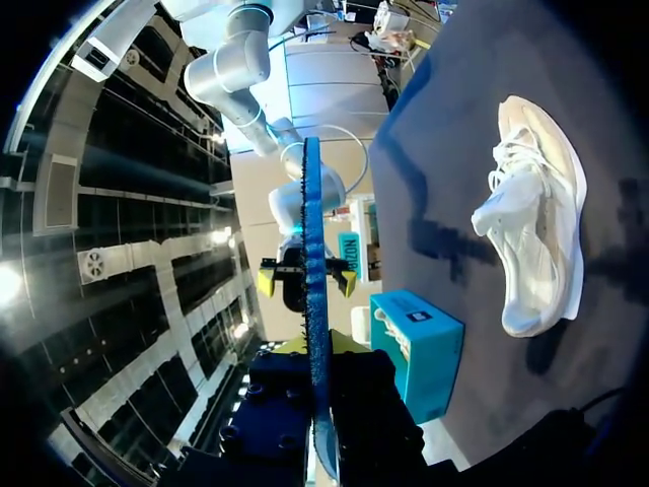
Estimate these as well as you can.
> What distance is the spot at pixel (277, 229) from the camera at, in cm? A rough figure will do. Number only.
231
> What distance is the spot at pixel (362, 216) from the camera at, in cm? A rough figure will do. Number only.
177
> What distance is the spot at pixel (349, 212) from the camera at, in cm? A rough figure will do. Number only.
197
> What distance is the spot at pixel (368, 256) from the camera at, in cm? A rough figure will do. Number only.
188
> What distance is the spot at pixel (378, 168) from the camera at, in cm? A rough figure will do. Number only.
88
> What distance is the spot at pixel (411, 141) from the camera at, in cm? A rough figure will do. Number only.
54
